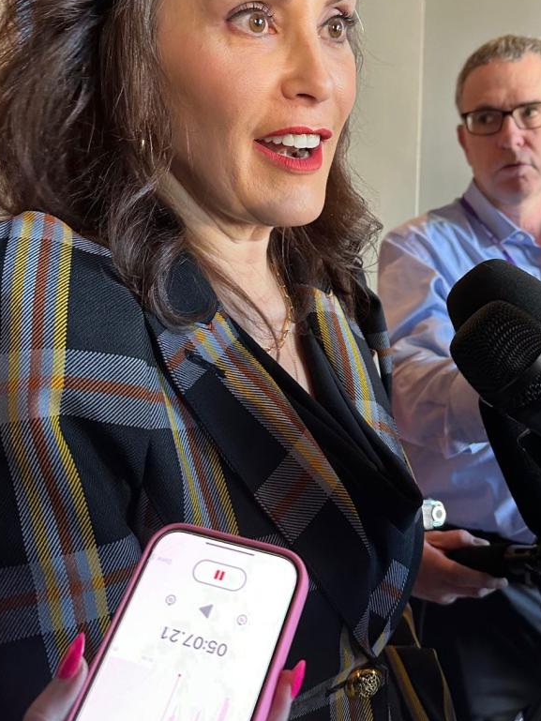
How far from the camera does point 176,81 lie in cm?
65

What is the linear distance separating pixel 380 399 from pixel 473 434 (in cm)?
54

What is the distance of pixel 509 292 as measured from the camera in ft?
1.54

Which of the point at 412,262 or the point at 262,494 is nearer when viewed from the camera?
the point at 262,494

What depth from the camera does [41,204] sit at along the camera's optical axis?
674 millimetres

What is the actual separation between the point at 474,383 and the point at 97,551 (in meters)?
0.21

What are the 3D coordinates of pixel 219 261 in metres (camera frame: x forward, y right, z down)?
(0.71, -0.04, -0.07)

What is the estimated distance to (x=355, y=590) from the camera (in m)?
0.57

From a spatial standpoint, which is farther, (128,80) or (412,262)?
(412,262)

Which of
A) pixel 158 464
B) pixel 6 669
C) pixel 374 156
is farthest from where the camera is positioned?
pixel 374 156

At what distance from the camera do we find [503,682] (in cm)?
104

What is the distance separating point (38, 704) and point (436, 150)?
229 centimetres

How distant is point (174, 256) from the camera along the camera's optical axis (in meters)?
0.63

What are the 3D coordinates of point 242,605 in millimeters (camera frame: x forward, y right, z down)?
(295, -8, 72)

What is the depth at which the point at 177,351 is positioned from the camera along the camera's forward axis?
22.4 inches

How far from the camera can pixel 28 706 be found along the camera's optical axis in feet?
0.99

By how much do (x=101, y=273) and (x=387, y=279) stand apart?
979 millimetres

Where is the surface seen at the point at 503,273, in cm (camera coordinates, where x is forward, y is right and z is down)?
(49, 12, -4)

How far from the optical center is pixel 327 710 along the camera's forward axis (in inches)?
21.8

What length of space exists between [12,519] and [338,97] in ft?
1.23

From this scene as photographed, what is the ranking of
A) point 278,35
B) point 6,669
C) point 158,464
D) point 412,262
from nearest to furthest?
point 6,669 → point 158,464 → point 278,35 → point 412,262

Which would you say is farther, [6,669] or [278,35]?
[278,35]

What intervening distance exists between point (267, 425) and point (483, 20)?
2084mm
